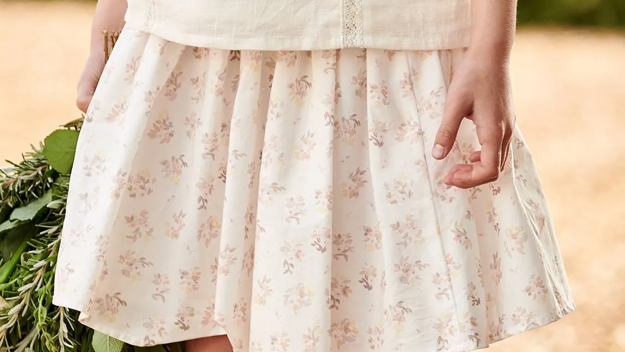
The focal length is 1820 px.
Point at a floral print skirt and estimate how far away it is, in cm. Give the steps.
Position in the image: (296, 210)
Opposite edges: (74, 171), (558, 257)
Span in pixels = sqrt((558 - 74)^2 + (257 - 171)^2) = 492 px
True span: about 37.9 cm
Distance from the camera = focal length * true span / span in pixels = 1820 * 37.9 / 492 = 140.2 cm
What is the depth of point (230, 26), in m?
1.382
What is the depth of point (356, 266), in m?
1.403
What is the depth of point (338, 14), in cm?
137.5
